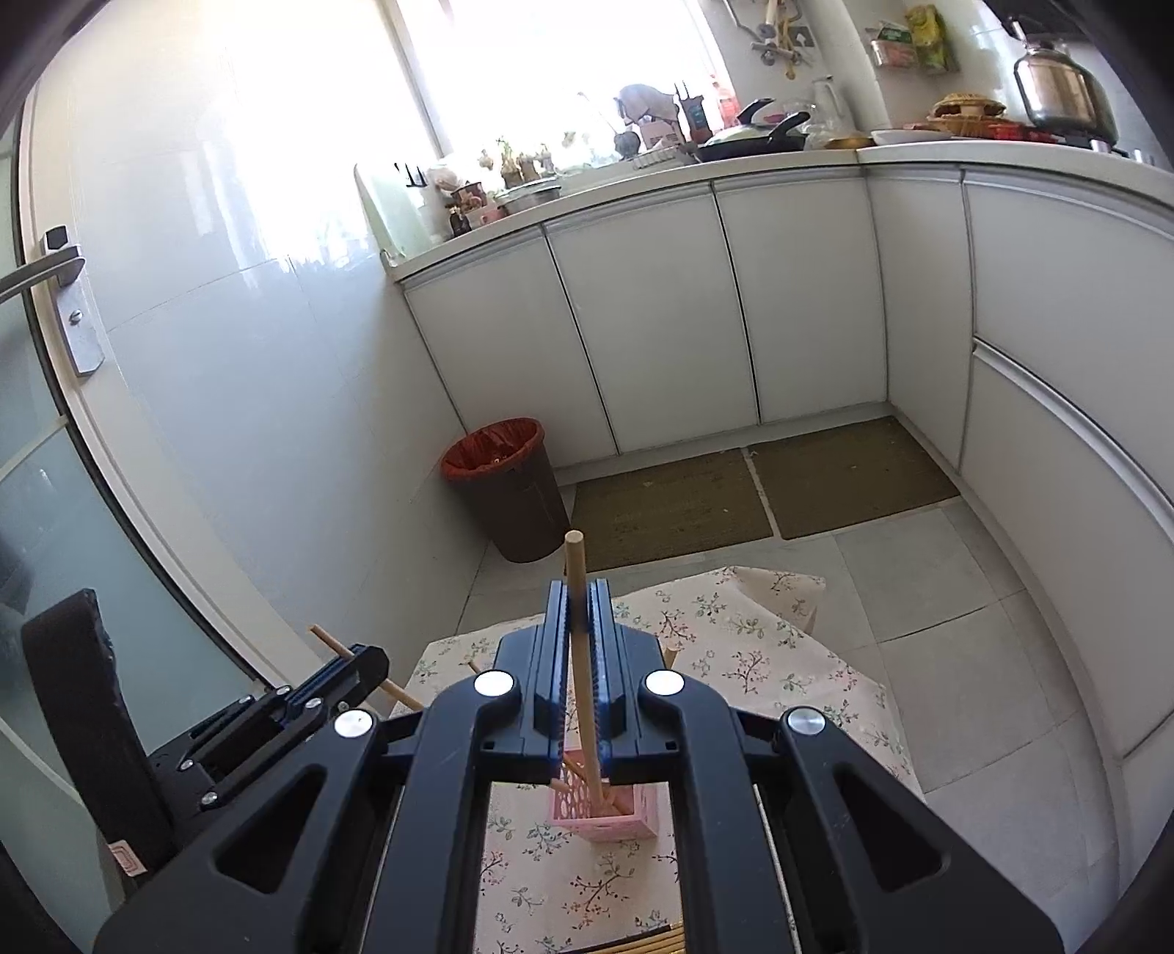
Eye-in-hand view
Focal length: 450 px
The red-rimmed bin has a width of 22.1cm.
Measured end to end, the red-rimmed bin is approximately 36.9cm.
The distance between the camera and the red-rimmed bin comes out to 96.9cm.
In the comparison between the floral cloth and the basket @ (572,809), the closer to the camera is the basket.
